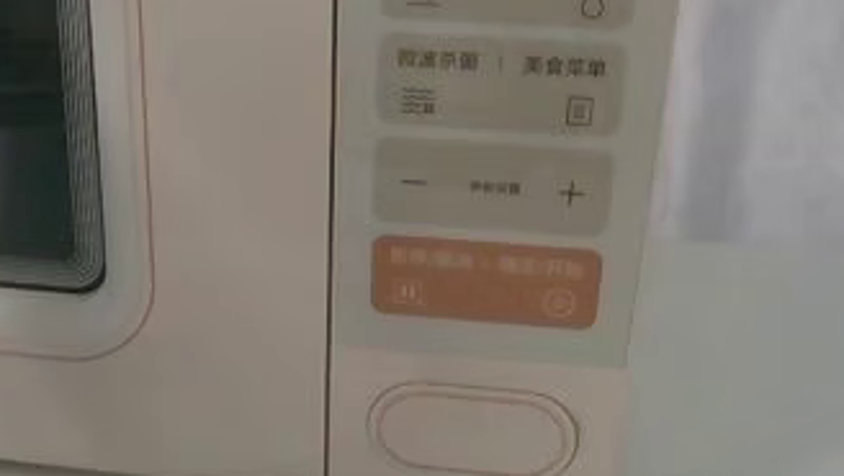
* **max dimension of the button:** 5.7 cm.
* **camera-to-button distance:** 28.1 cm.
